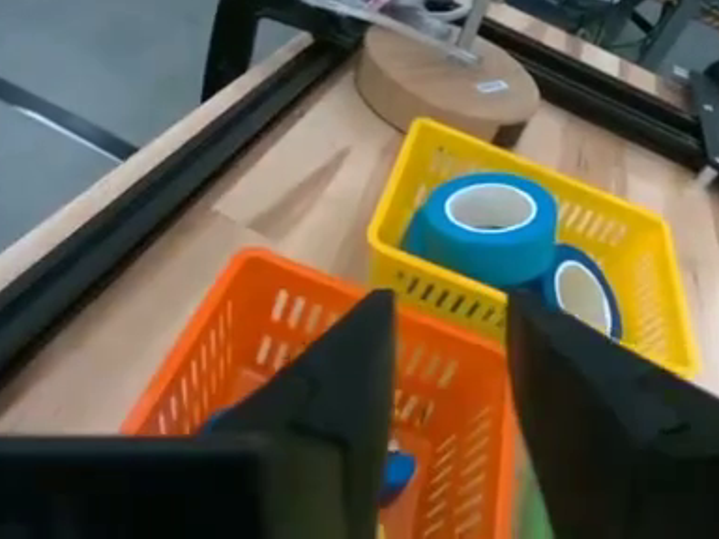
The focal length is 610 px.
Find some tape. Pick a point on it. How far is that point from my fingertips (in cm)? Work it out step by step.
Where the fingertips would meet: pixel (455, 313), depth ≈ 11.0 cm
Tape: pixel (484, 229), depth ≈ 27.8 cm
Forward = object depth − fingertip depth = 27.8 − 11.0 = 16.8 cm
Right of the fingertips ≈ 2.9 cm
Down from the fingertips ≈ -0.9 cm
Distance = √(forward² + right² + down²) = √(16.8² + 2.9² + (-0.9)²) = 17.1 cm
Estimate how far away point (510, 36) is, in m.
0.58
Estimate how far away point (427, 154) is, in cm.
33.8
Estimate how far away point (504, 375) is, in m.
0.22
